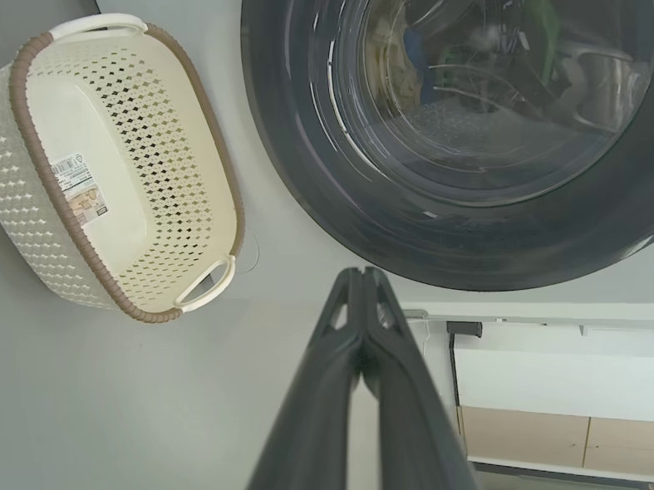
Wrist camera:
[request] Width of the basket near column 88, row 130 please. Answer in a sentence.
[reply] For the basket near column 88, row 130, the width is 24.8 cm.
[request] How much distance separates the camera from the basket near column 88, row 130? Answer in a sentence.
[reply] Along the camera's viewing axis, the basket near column 88, row 130 is 49.3 cm out.
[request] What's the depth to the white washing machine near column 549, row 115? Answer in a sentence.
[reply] From the viewpoint of this photo, the white washing machine near column 549, row 115 is 42.5 cm away.
